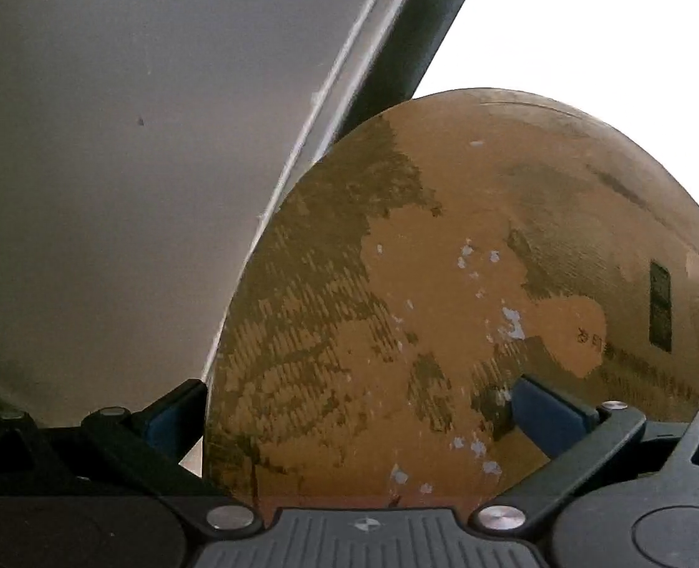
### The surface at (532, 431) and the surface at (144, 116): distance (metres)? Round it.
0.29

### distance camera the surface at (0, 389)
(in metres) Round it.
0.34

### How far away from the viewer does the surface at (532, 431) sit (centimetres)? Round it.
12

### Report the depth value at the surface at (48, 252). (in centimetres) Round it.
30

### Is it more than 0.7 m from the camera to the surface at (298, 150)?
no

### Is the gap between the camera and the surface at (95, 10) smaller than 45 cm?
yes

